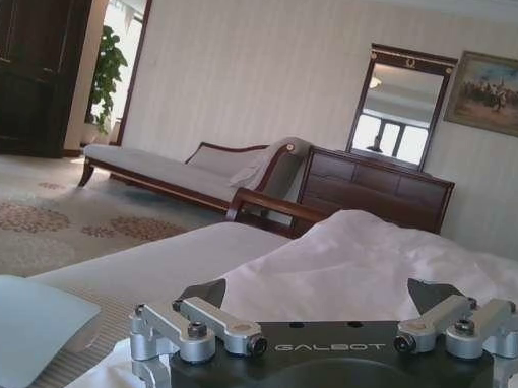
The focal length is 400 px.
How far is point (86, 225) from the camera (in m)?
2.46
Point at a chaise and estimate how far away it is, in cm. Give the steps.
Position in the image: (207, 180)
Opposite edges: (80, 180), (294, 172)
Size in the image = √((294 - 80)² + (180 - 172)²) = 214 px
Actual size ≈ 184.0 cm
Depth = focal length × actual size / size in the image = 400 × 184.0 / 214 = 343.9 cm
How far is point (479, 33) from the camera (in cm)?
331.9
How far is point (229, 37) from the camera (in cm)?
382.0
